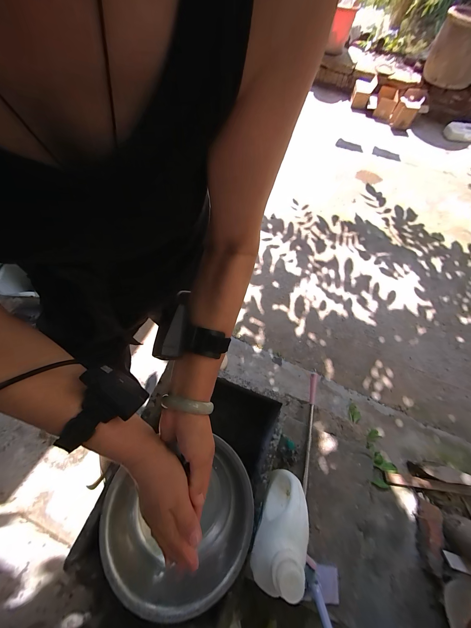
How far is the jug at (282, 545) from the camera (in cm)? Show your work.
Edges: (285, 469), (275, 598)
Real span ≈ 33.9 cm
Apparent span = √((285 − 275)² + (598 − 469)²) = 129 px
Focal length ≈ 230 px
Distance from the camera = focal length × real span / apparent span = 230 × 33.9 / 129 = 60.4 cm
